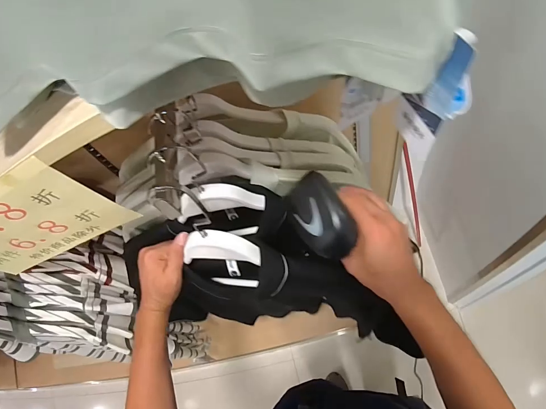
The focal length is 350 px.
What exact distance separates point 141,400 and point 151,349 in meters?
0.08

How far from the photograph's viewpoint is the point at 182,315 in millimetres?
713

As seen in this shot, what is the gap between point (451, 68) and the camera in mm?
168

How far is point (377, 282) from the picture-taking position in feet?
1.27

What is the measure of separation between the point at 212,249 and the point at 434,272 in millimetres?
1367

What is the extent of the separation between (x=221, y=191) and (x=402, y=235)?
233 mm

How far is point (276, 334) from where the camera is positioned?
146.8 centimetres

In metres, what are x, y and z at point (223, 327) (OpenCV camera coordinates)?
(-0.228, 0.554, 1.476)

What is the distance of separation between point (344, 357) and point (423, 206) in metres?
0.79

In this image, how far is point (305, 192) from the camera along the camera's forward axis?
1.275ft

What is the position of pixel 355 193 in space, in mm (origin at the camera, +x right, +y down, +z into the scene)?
(102, -14, 418)

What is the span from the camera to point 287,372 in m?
1.47

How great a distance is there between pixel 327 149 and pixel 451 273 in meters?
1.30

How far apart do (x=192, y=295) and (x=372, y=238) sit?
424mm

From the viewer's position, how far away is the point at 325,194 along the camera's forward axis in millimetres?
382

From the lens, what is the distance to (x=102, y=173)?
2.468 feet

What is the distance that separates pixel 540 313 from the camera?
3.263 ft

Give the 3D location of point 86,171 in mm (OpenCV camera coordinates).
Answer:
(-437, -85, 722)
